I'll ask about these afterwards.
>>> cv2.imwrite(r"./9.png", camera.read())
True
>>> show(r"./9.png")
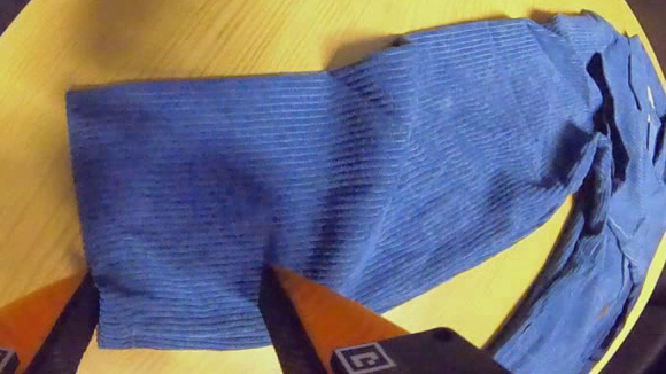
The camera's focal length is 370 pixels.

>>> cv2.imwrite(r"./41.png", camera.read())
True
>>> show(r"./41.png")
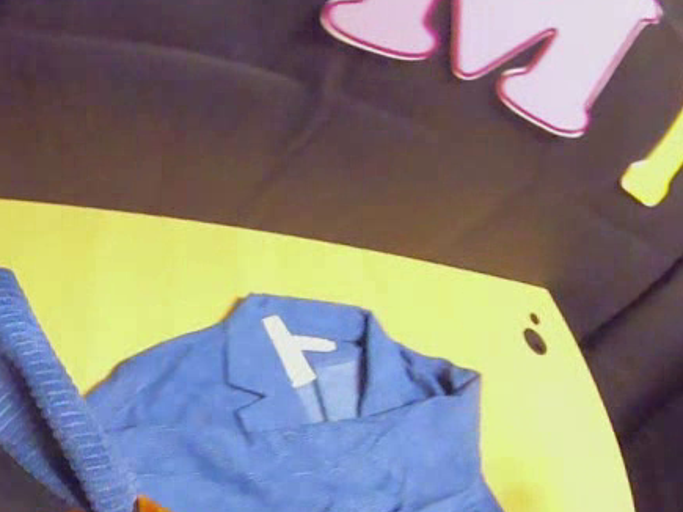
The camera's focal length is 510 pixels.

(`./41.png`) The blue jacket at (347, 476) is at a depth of 419 millimetres.
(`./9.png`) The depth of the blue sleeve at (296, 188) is 168 millimetres.
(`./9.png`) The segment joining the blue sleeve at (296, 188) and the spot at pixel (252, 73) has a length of 62 millimetres.
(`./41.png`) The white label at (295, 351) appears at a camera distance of 508 millimetres.
